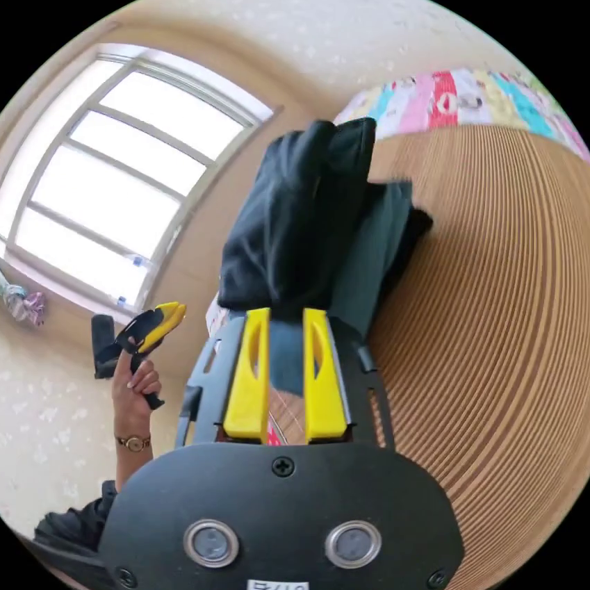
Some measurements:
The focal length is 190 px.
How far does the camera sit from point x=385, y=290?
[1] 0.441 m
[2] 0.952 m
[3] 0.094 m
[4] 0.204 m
[4]

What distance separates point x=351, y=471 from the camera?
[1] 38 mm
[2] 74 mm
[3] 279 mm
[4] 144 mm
[1]

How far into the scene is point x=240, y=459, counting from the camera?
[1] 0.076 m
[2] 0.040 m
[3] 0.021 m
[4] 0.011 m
[2]

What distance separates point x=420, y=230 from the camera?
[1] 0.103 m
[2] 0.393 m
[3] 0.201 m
[3]

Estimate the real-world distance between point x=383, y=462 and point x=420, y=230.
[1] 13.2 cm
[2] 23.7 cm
[2]

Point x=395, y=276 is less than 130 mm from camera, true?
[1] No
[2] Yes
[1]

